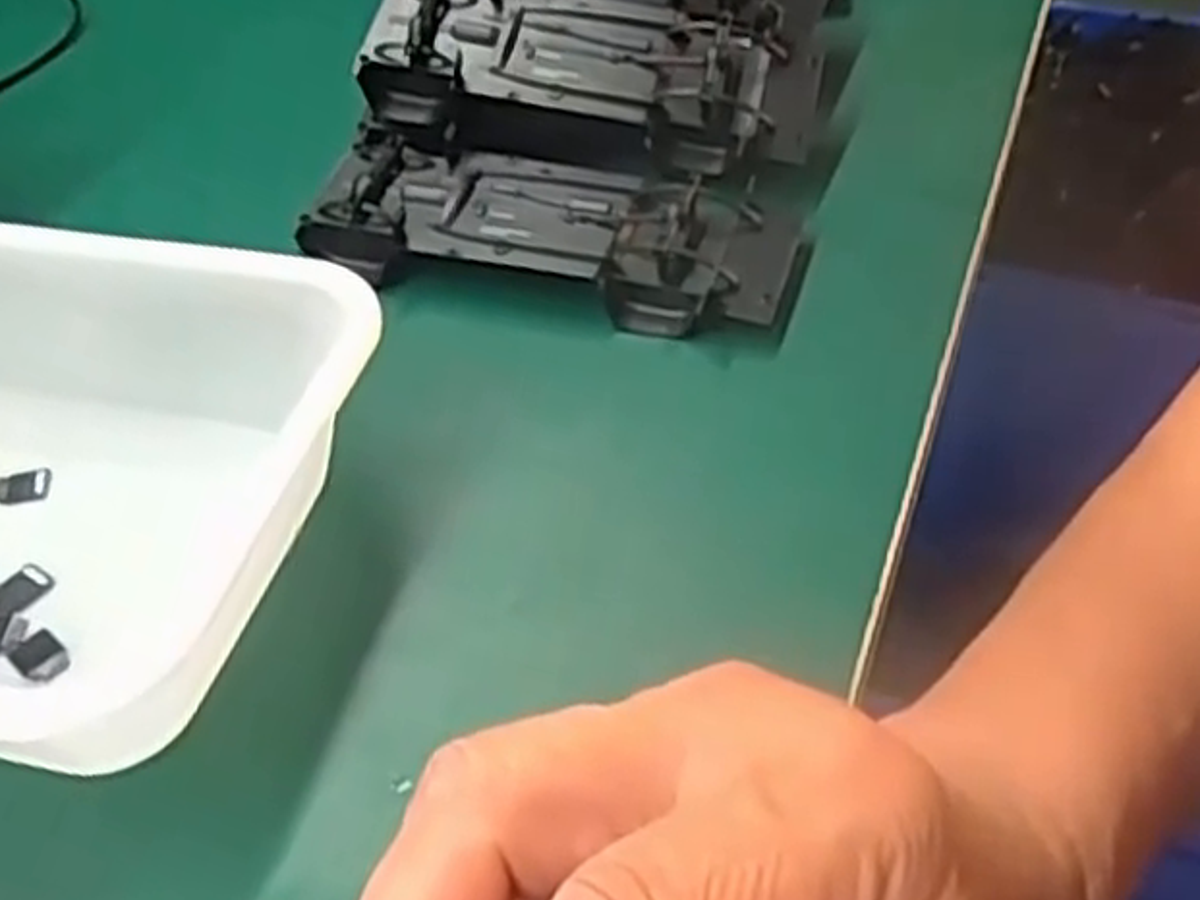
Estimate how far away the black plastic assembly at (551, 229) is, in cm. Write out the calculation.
Opposite edges: (320, 197), (801, 281)
True size: about 19.4 cm
Size in the image = sqrt((801 - 320)^2 + (281 - 197)^2) = 488 px
Focal length: about 1340 px
Depth = focal length * true size / size in the image = 1340 * 19.4 / 488 = 53.3 cm
